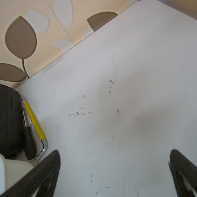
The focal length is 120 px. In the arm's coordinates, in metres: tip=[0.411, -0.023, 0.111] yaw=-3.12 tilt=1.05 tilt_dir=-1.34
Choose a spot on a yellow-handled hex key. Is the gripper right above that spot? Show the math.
Yellow-handled hex key: pixel (34, 121)
Where the gripper would land: (136, 162)
Gap right in the image: about -0.232 m
Gap up in the image: about 0.079 m
Image right, in the arm's axes = (cos(yaw), sin(yaw)) = (cos(-3.12), sin(-3.12)) = (-1.000, -0.022)
Image up, in the arm's axes = (-sin(yaw), cos(yaw)) = (0.022, -1.000)
Move = gap right * image right + gap up * image up = -0.232 * (-1.000, -0.022) + 0.079 * (0.022, -1.000) = (0.234, -0.074) m
Target = tip + move = (0.411, -0.023) + (0.234, -0.074) = (0.645, -0.097) m
Length of the move = sqrt(0.234^2 + (-0.074)^2) = 0.245 m
Lined up (within 0.02 m)? 0.245 >= 0.02, so no
